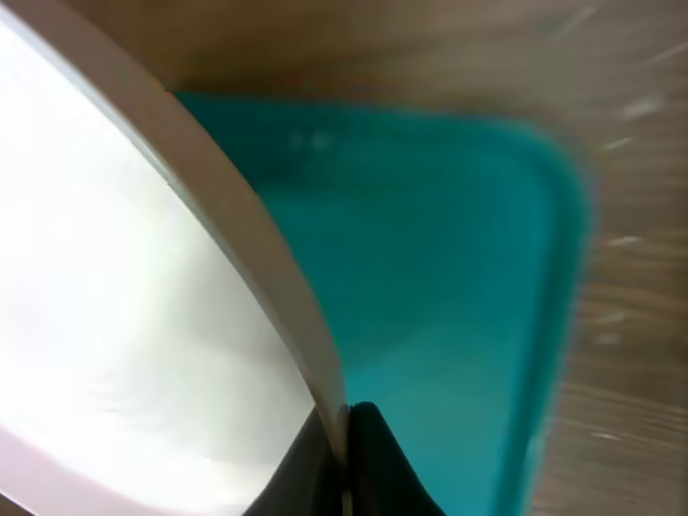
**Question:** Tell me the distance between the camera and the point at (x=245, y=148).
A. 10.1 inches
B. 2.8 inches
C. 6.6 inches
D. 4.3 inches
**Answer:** A

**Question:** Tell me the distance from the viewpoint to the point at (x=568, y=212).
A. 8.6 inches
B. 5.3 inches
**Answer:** A

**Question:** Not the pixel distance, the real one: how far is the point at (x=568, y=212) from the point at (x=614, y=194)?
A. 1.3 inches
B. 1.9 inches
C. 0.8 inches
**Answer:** C

